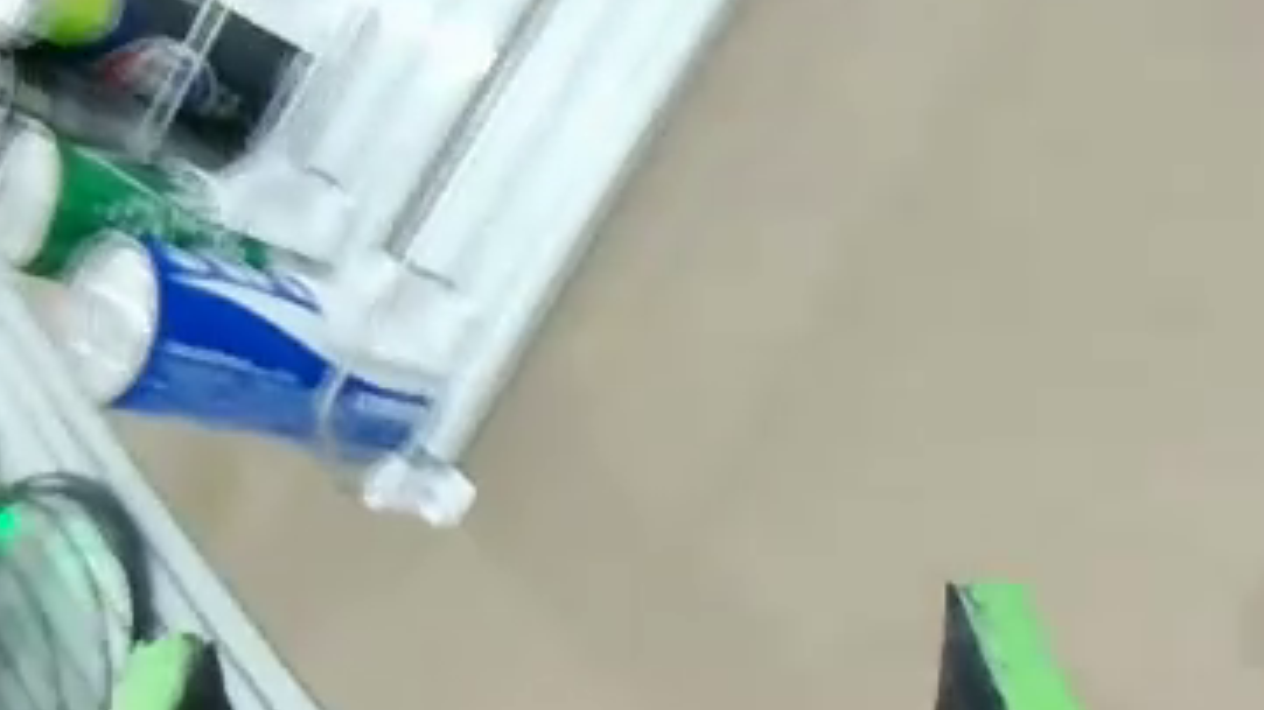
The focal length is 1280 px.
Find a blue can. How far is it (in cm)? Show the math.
Location: (197, 337)
Opposite edges: (227, 428), (265, 271)
Size in pixels = sqrt((265 - 227)^2 + (428 - 271)^2) = 162 px
Real size: about 5.0 cm
Distance from the camera = focal length * real size / size in pixels = 1280 * 5.0 / 162 = 39.5 cm
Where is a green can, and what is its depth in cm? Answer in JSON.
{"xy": [57, 190], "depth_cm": 38.9}
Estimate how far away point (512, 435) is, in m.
0.446
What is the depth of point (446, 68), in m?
0.487
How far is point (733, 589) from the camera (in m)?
0.389
